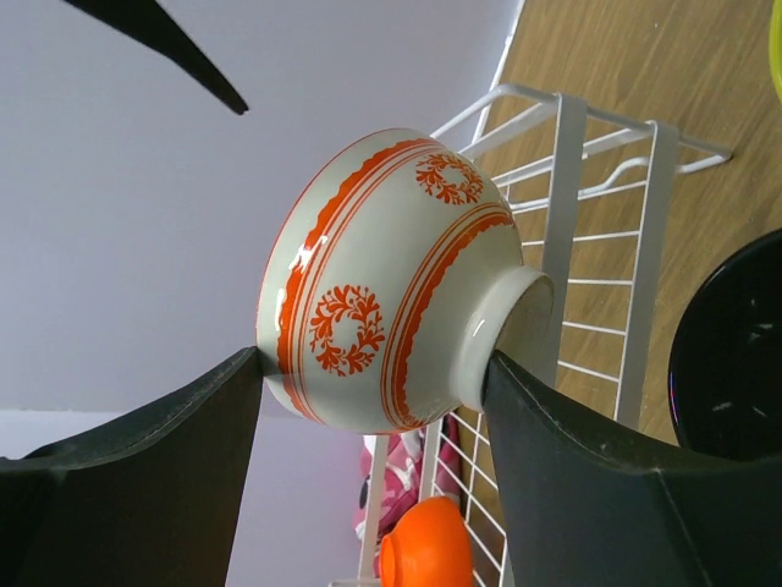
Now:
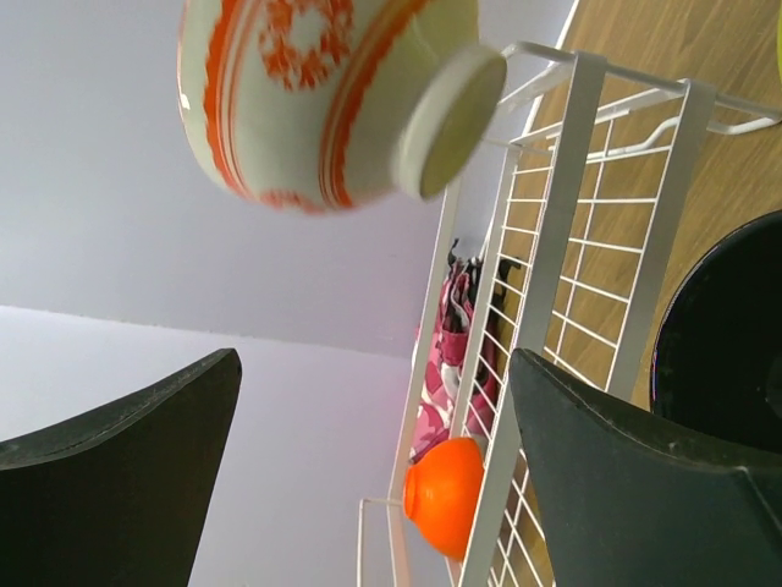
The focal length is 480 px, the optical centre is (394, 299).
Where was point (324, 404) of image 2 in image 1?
[269, 479]
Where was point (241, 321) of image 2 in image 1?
hidden
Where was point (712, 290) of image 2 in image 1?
[720, 312]
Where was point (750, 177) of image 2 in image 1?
[708, 211]
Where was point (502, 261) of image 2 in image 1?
hidden
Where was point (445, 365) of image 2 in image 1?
hidden
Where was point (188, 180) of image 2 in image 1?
[109, 245]
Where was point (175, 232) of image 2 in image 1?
[92, 303]
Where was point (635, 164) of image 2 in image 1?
[586, 207]
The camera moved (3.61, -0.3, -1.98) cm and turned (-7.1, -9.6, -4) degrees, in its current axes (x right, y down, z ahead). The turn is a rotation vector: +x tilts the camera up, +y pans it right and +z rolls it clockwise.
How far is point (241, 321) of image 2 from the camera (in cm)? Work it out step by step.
In image 1: hidden, so can't triangulate
Depth ≈ 82.8 cm
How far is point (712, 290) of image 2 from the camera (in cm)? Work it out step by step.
In image 1: (720, 312)
Lens distortion: small
Without the rotation = (720, 312) rotated by (7.1, 9.6, 4) degrees = (855, 279)
Shift in x = 855 - 712 = 143 px
Pixels from centre = 855 - 394 = 461 px
Depth = (focal length * move right - pixels from centre * move ahead) / shift = (480 * 3.61 - 461 * (-1.98)) / 143 = (1732.8 - (-912.78)) / 143 = 2645.58 / 143 = 18.5 cm
